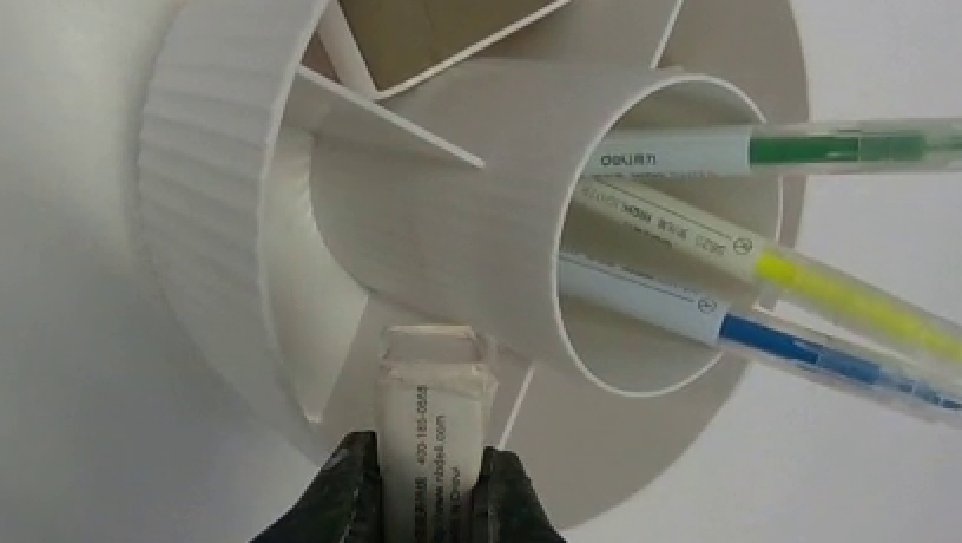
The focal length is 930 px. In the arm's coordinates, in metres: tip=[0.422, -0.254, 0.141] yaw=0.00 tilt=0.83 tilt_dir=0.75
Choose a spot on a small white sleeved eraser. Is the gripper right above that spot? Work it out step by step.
Small white sleeved eraser: pixel (432, 409)
Where the gripper would land: (158, 297)
Gap right in the image: about -0.010 m (measured parallel to the ground, though from here the point appears right of the landing spot)
Gap up in the image: about 0.017 m (measured parallel to the ground, though from here the point appears below the landing spot)
Image right, in the arm's axes = (cos(yaw), sin(yaw)) = (cos(0.00), sin(0.00)) = (1.000, 0.000)
Image up, in the arm's axes = (-sin(yaw), cos(yaw)) = (0.000, 1.000)
Move = gap right * image right + gap up * image up = -0.010 * (1.000, 0.000) + 0.017 * (0.000, 1.000) = (-0.010, 0.017) m
Target = tip + move = (0.422, -0.254) + (-0.010, 0.017) = (0.412, -0.237) m
Length of the move = sqrt((-0.010)^2 + 0.017^2) = 0.01972 m
Lined up (within 0.02 m)? 0.01972 < 0.02, so yes
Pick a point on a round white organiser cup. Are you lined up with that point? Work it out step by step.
Round white organiser cup: pixel (222, 142)
Where the gripper would land: (158, 297)
Gap right in the image: about -0.011 m (measured parallel to the ground, though from here the point appears right of the landing spot)
Gap up in the image: about 0.048 m
Image right, in the arm's axes = (cos(yaw), sin(yaw)) = (cos(0.00), sin(0.00)) = (1.000, 0.000)
Image up, in the arm's axes = (-sin(yaw), cos(yaw)) = (0.000, 1.000)
Move = gap right * image right + gap up * image up = -0.011 * (1.000, 0.000) + 0.048 * (0.000, 1.000) = (-0.011, 0.048) m
Target = tip + move = (0.422, -0.254) + (-0.011, 0.048) = (0.411, -0.206) m
Length of the move = sqrt((-0.011)^2 + 0.048^2) = 0.049 m
Lined up (within 0.02 m)? 0.049 >= 0.02, so no
